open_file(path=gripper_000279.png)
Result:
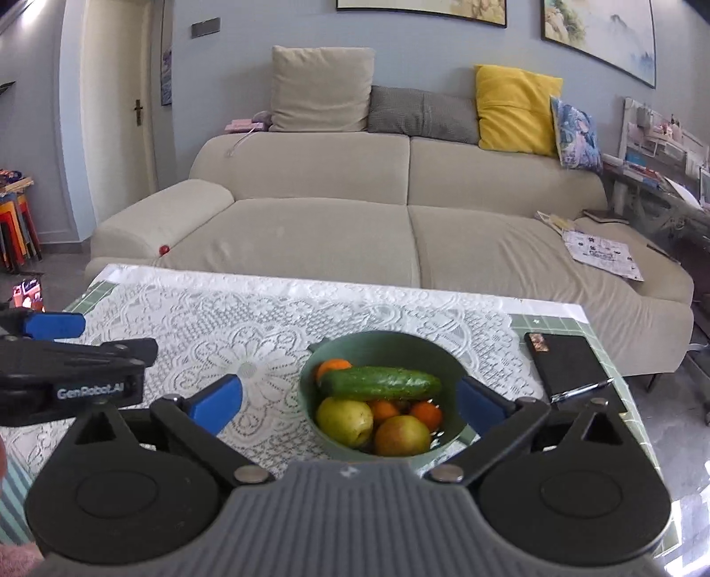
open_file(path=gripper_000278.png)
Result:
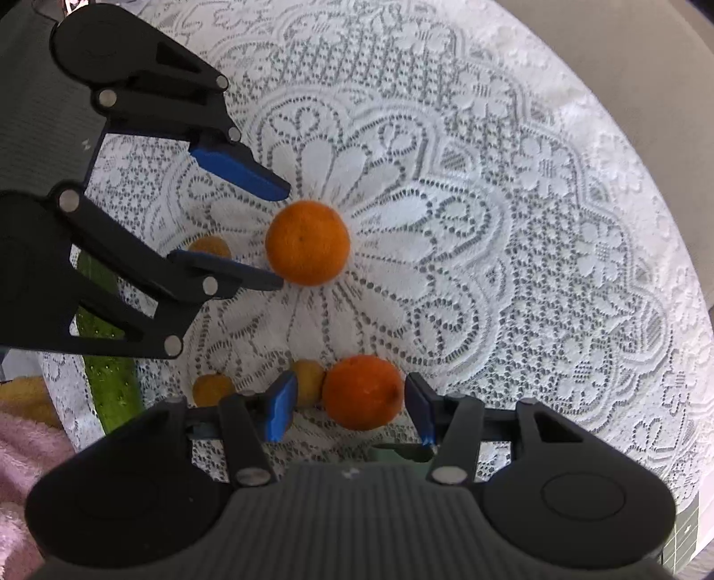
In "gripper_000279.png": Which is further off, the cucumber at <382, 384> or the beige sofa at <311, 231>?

The beige sofa

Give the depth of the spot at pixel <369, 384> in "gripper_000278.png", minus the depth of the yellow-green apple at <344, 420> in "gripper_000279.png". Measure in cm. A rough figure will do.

-18 cm

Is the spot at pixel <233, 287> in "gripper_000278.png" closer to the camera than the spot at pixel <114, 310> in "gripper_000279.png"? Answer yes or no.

Yes

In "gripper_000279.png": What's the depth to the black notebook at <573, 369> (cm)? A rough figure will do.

46 cm

